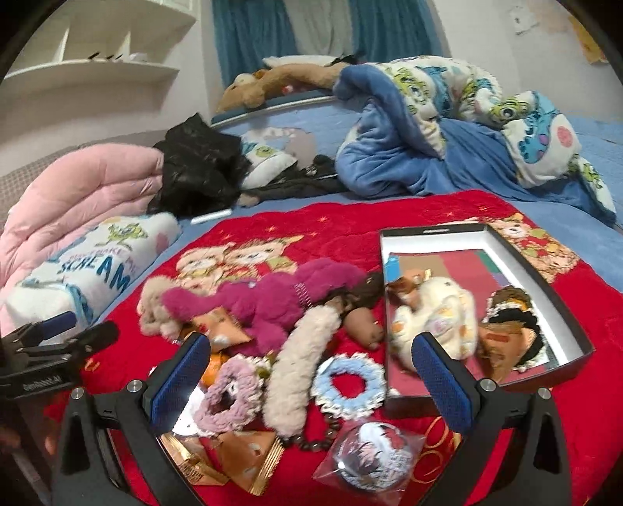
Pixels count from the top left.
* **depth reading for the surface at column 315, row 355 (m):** 0.181
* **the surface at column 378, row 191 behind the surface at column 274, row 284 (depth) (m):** 0.515
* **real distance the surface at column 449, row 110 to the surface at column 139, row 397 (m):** 1.213
